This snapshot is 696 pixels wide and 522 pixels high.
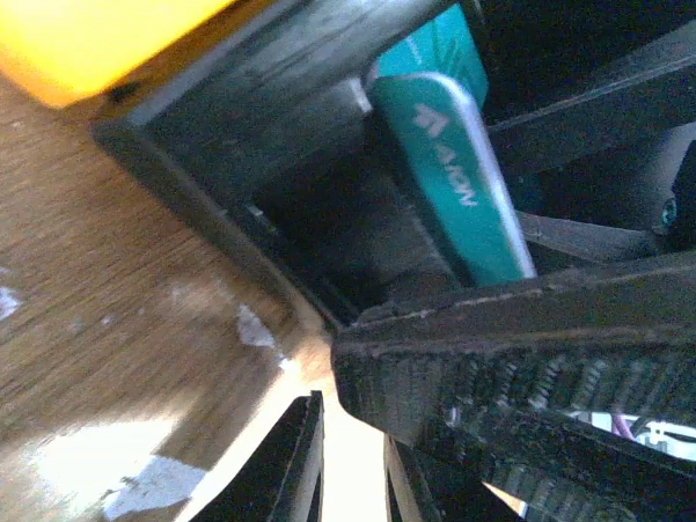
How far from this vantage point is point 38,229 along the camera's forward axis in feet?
0.222

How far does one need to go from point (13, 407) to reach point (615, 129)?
4.14 inches

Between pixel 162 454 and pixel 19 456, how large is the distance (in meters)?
0.024

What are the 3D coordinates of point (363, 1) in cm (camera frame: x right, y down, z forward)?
(0.2, -2.9, 5.1)

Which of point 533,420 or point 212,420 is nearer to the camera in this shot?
point 533,420

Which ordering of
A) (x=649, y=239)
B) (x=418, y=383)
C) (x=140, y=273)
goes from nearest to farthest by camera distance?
(x=418, y=383)
(x=140, y=273)
(x=649, y=239)

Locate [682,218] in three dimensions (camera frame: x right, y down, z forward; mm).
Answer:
(68, -9, 91)

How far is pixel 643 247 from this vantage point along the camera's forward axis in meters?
0.100

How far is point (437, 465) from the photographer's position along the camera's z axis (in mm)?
63

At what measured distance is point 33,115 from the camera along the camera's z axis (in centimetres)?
6.6

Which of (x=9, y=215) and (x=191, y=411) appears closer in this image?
(x=9, y=215)

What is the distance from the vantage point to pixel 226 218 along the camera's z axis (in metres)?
0.060

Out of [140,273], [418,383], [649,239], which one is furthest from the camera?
[649,239]

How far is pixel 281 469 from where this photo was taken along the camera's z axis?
6.4cm

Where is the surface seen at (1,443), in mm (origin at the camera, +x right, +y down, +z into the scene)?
(-50, 26, 65)

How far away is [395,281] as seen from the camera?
0.255ft

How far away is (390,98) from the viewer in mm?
58

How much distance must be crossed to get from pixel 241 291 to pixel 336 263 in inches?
1.28

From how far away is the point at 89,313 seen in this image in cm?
7.4

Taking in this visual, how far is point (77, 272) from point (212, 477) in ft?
0.165

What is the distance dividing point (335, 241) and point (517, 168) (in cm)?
4.1

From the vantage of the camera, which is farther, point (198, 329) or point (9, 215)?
point (198, 329)

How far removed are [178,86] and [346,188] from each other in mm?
26
